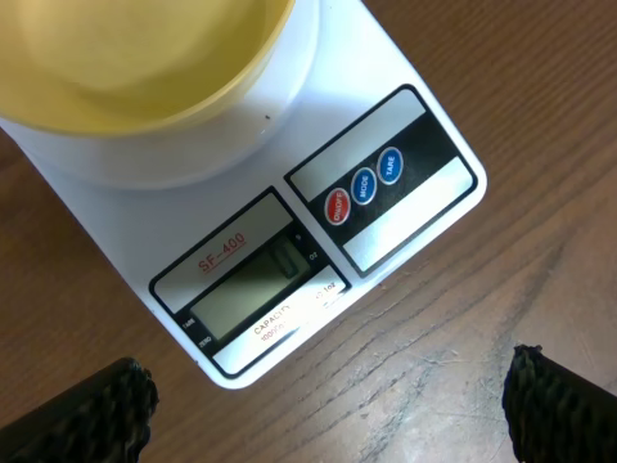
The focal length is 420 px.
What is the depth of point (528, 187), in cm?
20.1
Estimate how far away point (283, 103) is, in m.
0.16
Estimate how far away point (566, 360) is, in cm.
20.0
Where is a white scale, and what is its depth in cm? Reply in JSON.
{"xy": [253, 214], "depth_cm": 17.5}
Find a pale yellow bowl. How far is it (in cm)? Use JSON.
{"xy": [79, 66], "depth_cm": 15.2}
